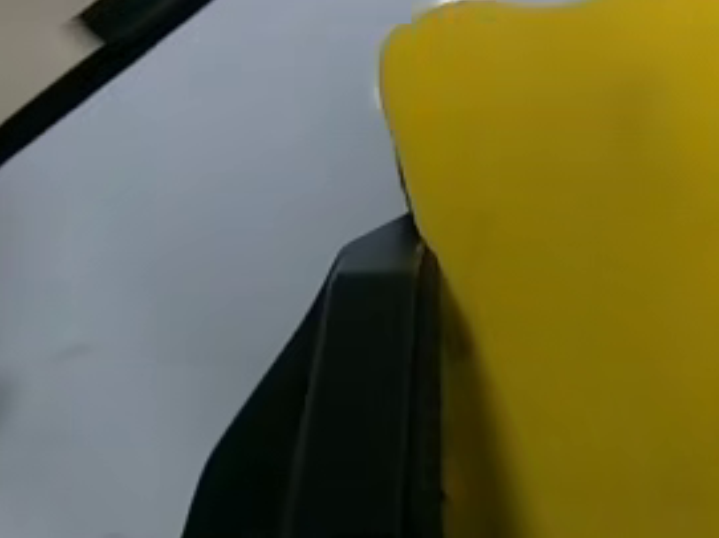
In the real scene, pixel x=590, y=462 and pixel x=531, y=319 are separated by 1.3 cm, point to point.
The 3D distance between pixel x=393, y=99 and pixel x=478, y=502 comes to 3.7 cm.
In camera coordinates, pixel x=38, y=388 has a depth of 12.5 cm.
From where the picture was taken, pixel x=393, y=99 is about 9.8 cm away.
Along the camera's viewing axis, pixel x=590, y=462 is 8.3 cm out.
Comparing how far pixel x=176, y=46 and pixel x=531, y=319 are from the camera, the farther is pixel x=176, y=46.
From the viewpoint of this photo, pixel x=478, y=502 is 8.9 cm away.
